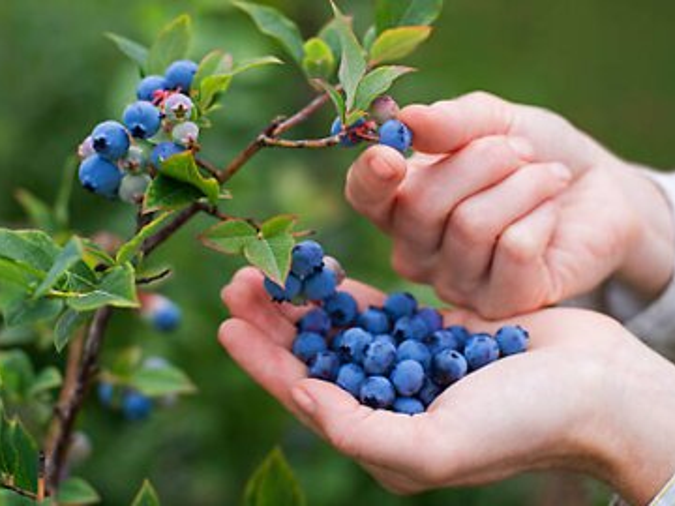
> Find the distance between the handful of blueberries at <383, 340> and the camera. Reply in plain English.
The camera is 78.1cm from the handful of blueberries at <383, 340>.
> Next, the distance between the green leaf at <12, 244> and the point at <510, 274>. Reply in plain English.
I'd say 25.8cm.
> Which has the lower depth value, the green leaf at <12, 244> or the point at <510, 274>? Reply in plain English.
The green leaf at <12, 244>, I think.
